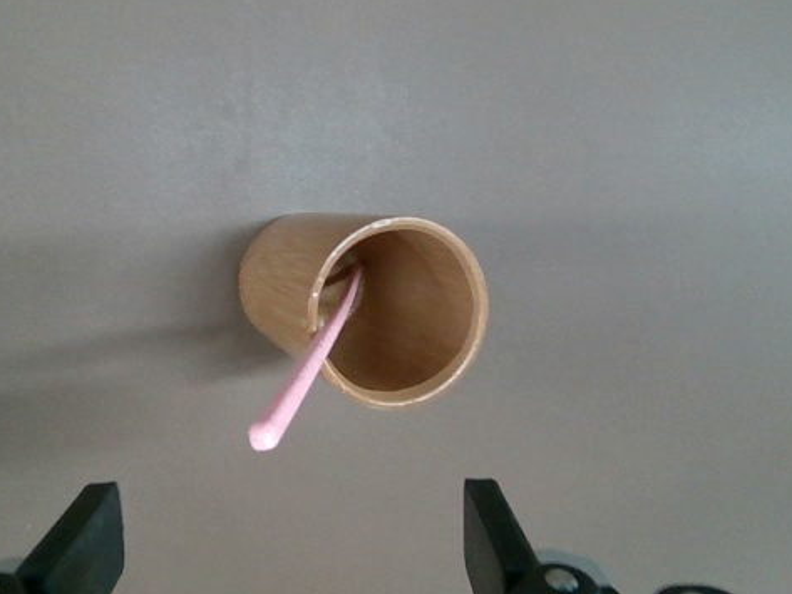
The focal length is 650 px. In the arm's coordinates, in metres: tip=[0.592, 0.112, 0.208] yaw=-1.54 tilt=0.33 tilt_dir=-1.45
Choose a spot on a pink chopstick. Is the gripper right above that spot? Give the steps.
Pink chopstick: pixel (267, 434)
Where the gripper would land: (193, 342)
Error right in the picture ~ -0.004 m
Error up in the picture ~ 0.012 m (measured parallel to the ground, though from here the point appears below the landing spot)
Picture right, in the arm's axes = (cos(yaw), sin(yaw)) = (cos(-1.54), sin(-1.54)) = (0.031, -1.000)
Picture up, in the arm's axes = (-sin(yaw), cos(yaw)) = (1.000, 0.031)
Move = error right * picture right + error up * picture up = -0.004 * (0.031, -1.000) + 0.012 * (1.000, 0.031) = (0.012, 0.004) m
Target = tip + move = (0.592, 0.112) + (0.012, 0.004) = (0.604, 0.116) m
Length of the move = sqrt(0.012**2 + 0.004**2) = 0.013 m
Lined up (within 0.02 m)? 0.013 < 0.02, so yes
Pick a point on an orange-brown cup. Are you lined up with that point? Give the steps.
Orange-brown cup: pixel (411, 338)
Where the gripper would land: (193, 342)
Error right in the picture ~ 0.095 m
Error up in the picture ~ 0.008 m
Picture right, in the arm's axes = (cos(yaw), sin(yaw)) = (cos(-1.54), sin(-1.54)) = (0.031, -1.000)
Picture up, in the arm's axes = (-sin(yaw), cos(yaw)) = (1.000, 0.031)
Move = error right * picture right + error up * picture up = 0.095 * (0.031, -1.000) + 0.008 * (1.000, 0.031) = (0.011, -0.095) m
Target = tip + move = (0.592, 0.112) + (0.011, -0.095) = (0.603, 0.017) m
Length of the move = sqrt(0.011**2 + (-0.095)**2) = 0.096 m
Lined up (within 0.02 m)? 0.096 >= 0.02, so no
